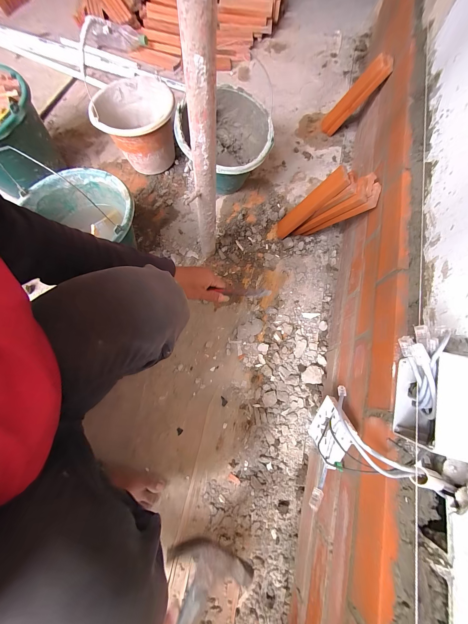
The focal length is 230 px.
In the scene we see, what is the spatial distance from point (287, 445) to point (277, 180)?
0.824 metres

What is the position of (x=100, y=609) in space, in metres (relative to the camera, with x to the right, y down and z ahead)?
(-0.106, 0.236, 0.180)

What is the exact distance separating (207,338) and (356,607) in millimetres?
507

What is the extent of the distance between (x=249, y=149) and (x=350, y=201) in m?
0.398

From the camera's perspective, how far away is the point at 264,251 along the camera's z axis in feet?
2.333

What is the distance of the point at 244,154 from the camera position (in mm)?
744

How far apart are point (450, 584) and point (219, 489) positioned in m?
0.398

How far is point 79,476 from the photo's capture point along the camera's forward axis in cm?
29.4

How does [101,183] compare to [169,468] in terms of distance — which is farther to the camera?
[101,183]

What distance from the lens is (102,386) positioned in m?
0.319

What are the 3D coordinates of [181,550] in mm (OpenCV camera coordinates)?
(-77, 352, 336)

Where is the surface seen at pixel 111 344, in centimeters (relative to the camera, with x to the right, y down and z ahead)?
(-14.6, 3.9, 27.1)

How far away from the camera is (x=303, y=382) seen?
57.4cm

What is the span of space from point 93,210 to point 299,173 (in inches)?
26.99

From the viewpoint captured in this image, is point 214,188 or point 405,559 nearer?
point 405,559

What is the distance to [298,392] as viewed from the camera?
0.568m

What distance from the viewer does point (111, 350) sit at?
27.3cm

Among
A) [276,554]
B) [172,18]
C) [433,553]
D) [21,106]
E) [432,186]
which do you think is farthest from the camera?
[172,18]

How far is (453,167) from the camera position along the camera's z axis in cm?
38.2

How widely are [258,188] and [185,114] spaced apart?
0.298 m

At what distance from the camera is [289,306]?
0.653 m

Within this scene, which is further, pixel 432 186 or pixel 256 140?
pixel 256 140

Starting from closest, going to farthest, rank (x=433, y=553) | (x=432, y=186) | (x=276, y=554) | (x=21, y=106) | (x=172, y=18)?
(x=433, y=553) → (x=432, y=186) → (x=276, y=554) → (x=21, y=106) → (x=172, y=18)
